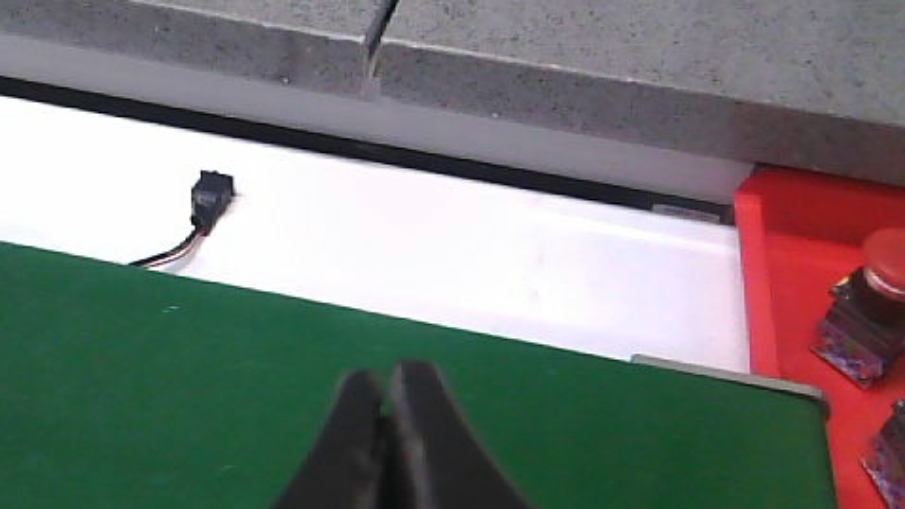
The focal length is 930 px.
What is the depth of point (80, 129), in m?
0.590
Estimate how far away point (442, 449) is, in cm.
9.0
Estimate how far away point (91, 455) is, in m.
0.343
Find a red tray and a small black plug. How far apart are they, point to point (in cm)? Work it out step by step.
Red tray: pixel (805, 222), depth ≈ 52.9 cm
Small black plug: pixel (216, 188), depth ≈ 53.6 cm
Difference across the image ≈ 33.4 cm
Depth difference = 53.6 - 52.9 = 0.7 cm
Straight-line distance = sqrt(difference across the image^2 + depth difference^2) = sqrt(33.4^2 + 0.7^2) = 33.4 cm
